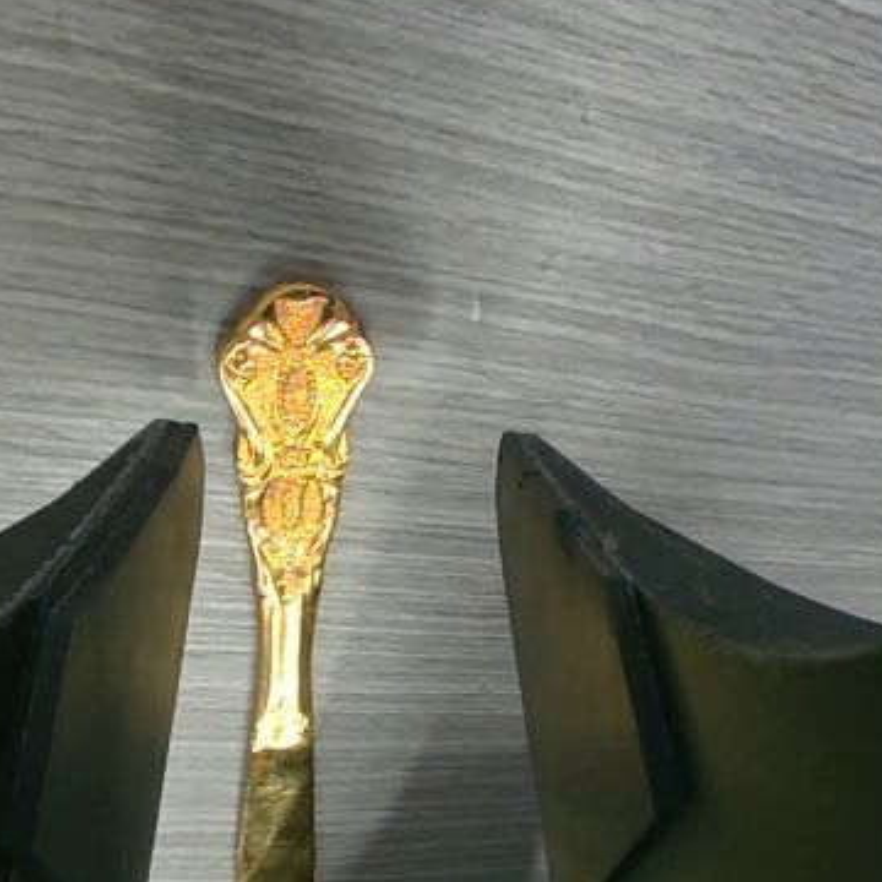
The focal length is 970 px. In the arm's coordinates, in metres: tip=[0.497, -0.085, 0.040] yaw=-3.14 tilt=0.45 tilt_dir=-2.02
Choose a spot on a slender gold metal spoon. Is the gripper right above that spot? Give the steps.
Slender gold metal spoon: at (297, 363)
Going straight down, the gripper lands at: (326, 392)
Error right in the picture ≈ -0.005 m
Error up in the picture ≈ 0.006 m
Picture right, in the arm's axes = (cos(yaw), sin(yaw)) = (cos(-3.14), sin(-3.14)) = (-1.000, -0.002)
Picture up, in the arm's axes = (-sin(yaw), cos(yaw)) = (0.002, -1.000)
Move = error right × picture right + error up × picture up = -0.005 × (-1.000, -0.002) + 0.006 × (0.002, -1.000) = (0.005, -0.006) m
New position = tip + move = (0.497, -0.085) + (0.005, -0.006) = (0.502, -0.091) m
Distance to move = √(0.005² + (-0.006)²) = 0.008 m
Lined up (within 0.02 m)? 0.008 < 0.02, so yes
